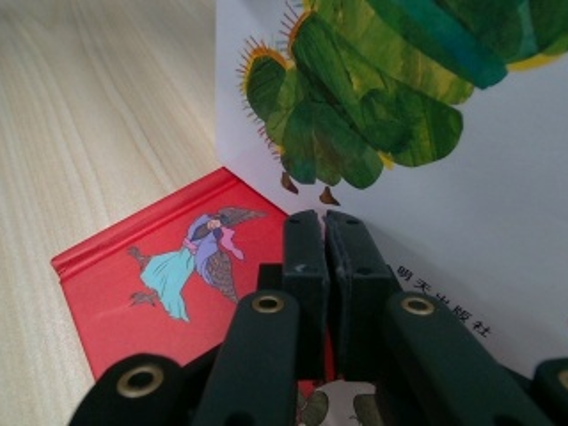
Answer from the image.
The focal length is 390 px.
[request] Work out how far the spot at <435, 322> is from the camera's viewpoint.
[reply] 6 cm.
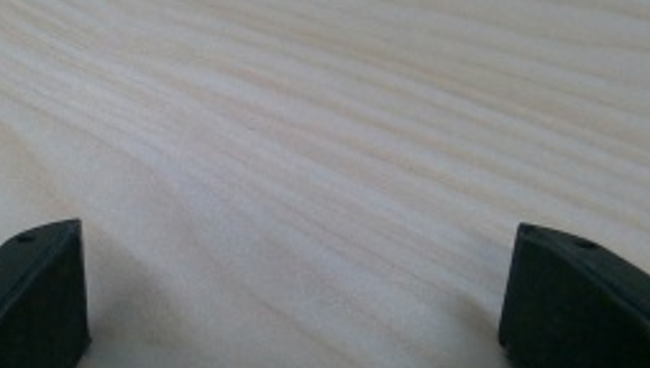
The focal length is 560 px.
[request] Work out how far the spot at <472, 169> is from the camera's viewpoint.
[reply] 13 cm.
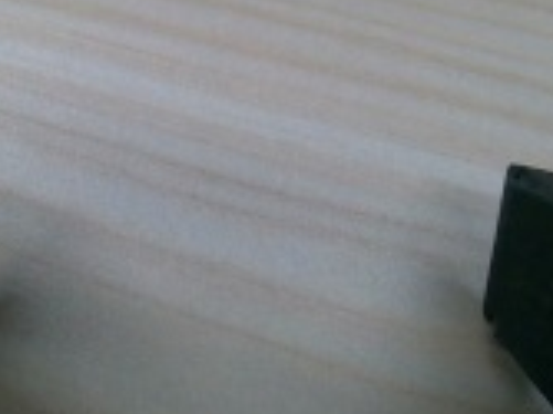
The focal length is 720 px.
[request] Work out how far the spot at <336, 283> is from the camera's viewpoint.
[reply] 11 cm.
